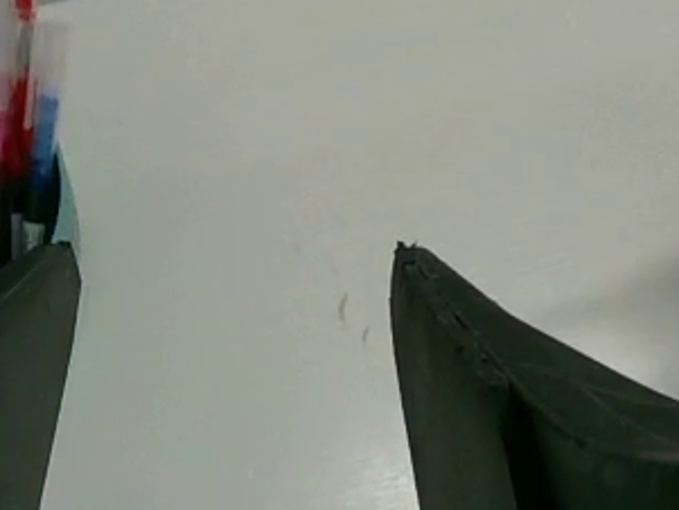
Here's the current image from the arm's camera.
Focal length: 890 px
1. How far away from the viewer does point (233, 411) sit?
In camera coordinates, point (233, 411) has a depth of 42.3 centimeters.
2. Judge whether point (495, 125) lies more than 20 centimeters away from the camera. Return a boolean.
True
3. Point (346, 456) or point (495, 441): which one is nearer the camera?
Checking point (346, 456) against point (495, 441), the one with less depth is point (495, 441).
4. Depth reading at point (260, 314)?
The camera is separated from point (260, 314) by 44.1 centimeters.
